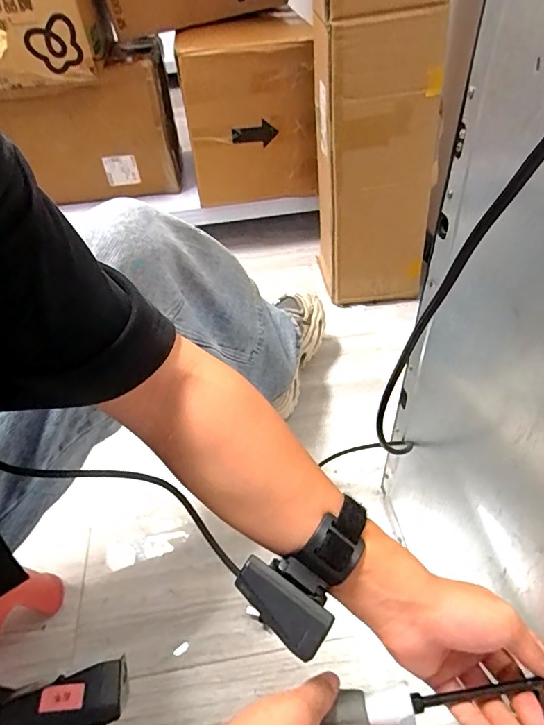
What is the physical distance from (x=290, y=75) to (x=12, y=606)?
1073 mm

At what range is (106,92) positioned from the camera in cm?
103.3

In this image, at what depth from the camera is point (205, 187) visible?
42.92 inches

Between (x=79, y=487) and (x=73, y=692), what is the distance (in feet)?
1.65

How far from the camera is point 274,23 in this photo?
3.137 feet

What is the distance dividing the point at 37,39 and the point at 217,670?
1129 millimetres

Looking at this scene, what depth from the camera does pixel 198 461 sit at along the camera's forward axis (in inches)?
12.61

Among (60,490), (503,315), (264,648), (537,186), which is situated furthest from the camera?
(264,648)

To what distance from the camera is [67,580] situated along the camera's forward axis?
2.239 ft

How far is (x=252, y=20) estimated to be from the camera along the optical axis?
986mm

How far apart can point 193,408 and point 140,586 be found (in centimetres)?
48.1

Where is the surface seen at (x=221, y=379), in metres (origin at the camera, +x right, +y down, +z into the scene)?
(-0.036, 0.012, 0.329)

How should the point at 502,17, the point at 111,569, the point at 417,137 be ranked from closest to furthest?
the point at 502,17 < the point at 111,569 < the point at 417,137

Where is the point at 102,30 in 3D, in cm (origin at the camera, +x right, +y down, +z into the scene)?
(-38.7, -75.8, 102.2)

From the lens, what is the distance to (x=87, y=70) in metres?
0.92

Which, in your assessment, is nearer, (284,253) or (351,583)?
(351,583)

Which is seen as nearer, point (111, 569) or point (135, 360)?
point (135, 360)

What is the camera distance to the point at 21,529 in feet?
1.50

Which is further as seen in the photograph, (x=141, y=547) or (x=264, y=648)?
(x=141, y=547)

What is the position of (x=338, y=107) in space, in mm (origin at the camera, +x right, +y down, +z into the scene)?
(116, -445, 784)

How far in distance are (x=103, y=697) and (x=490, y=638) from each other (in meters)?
0.24

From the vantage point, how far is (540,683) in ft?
1.05

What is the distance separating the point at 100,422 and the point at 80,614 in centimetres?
33.9
